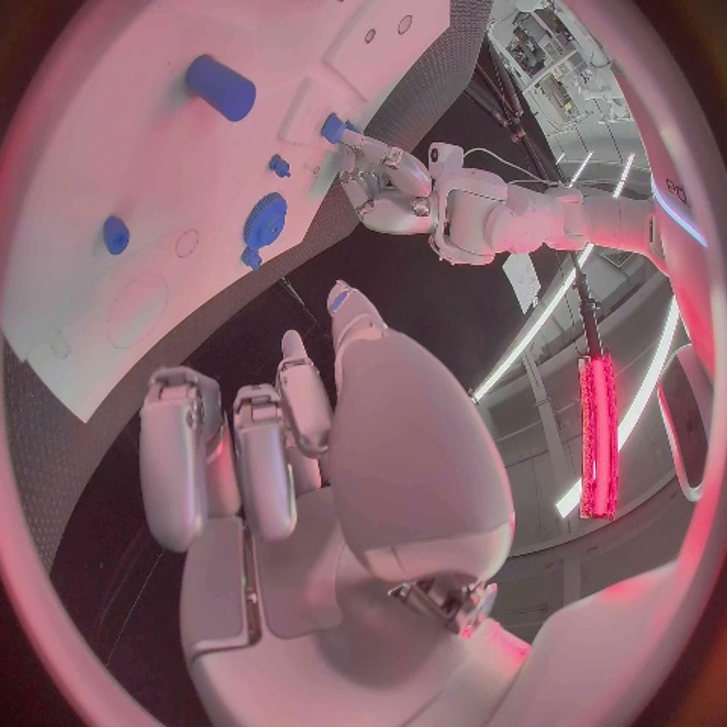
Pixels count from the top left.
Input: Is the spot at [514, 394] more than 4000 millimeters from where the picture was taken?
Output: No.
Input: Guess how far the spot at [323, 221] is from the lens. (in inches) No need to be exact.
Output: Around 16 inches.
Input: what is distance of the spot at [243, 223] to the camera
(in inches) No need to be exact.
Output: Somewhere near 7 inches.
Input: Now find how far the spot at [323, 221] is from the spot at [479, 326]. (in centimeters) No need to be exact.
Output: Looks like 97 centimeters.
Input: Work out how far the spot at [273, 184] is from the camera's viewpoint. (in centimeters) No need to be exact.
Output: About 18 centimeters.
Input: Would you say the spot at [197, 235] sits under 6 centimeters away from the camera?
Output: No.
